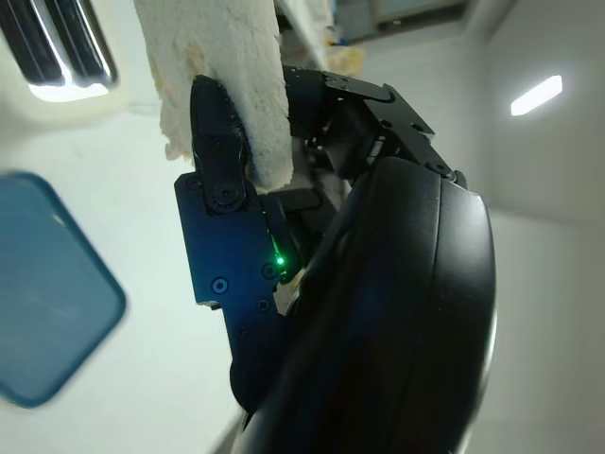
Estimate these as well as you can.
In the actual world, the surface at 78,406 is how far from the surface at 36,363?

0.09 m

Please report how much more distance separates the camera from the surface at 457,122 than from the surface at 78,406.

4.75 m

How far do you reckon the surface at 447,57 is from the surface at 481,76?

0.70 m

